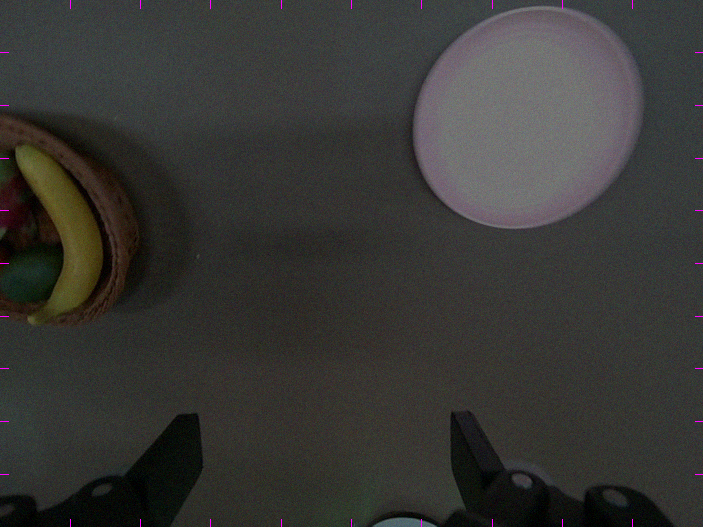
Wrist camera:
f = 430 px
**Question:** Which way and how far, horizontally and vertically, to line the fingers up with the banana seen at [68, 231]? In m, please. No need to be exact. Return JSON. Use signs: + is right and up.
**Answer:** {"right_m": -0.30, "up_m": 0.06}

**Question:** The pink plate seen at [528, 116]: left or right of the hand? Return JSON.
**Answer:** {"estimate": "right"}

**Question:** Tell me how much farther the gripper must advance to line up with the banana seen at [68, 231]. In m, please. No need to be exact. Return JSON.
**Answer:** {"estimate_m": 0.32}

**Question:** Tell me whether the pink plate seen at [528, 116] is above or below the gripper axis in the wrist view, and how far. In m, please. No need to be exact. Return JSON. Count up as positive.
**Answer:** {"up_m": 0.17}

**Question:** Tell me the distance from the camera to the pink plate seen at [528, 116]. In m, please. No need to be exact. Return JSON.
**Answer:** {"estimate_m": 0.40}

